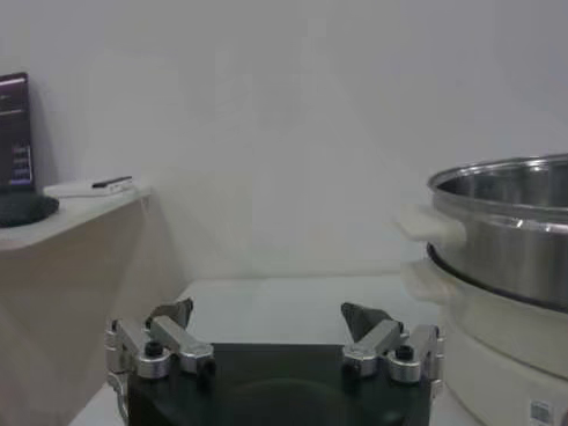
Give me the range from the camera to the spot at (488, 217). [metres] 0.307 metres.
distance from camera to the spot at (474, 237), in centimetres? 32.4 centimetres.
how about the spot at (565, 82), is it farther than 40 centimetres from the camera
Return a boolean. True
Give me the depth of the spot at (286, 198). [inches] 28.6 inches.
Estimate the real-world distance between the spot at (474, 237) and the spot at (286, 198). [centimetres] 43.4 centimetres.
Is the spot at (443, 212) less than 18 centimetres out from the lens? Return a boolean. False
